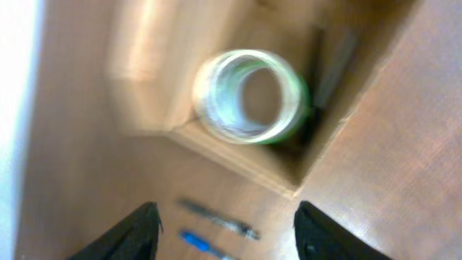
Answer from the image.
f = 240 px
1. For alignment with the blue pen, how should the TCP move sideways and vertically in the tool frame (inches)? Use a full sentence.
For the TCP to aim directly at the blue pen, the required in-plane correction is 2.8 in left and 10.5 in down.
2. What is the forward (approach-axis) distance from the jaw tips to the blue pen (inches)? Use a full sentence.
In the pointing direction, the distance still to close between the jaws and the blue pen is 8.1 in.
